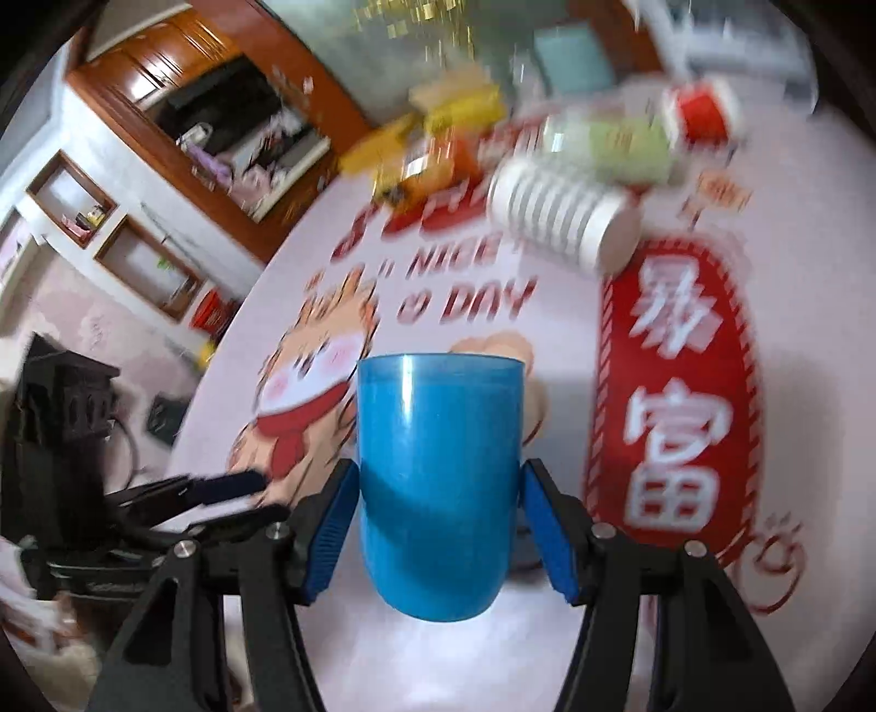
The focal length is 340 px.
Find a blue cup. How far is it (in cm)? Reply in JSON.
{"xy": [439, 419], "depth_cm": 10.3}
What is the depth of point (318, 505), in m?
0.089
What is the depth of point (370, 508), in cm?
11.5
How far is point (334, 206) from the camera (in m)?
0.569
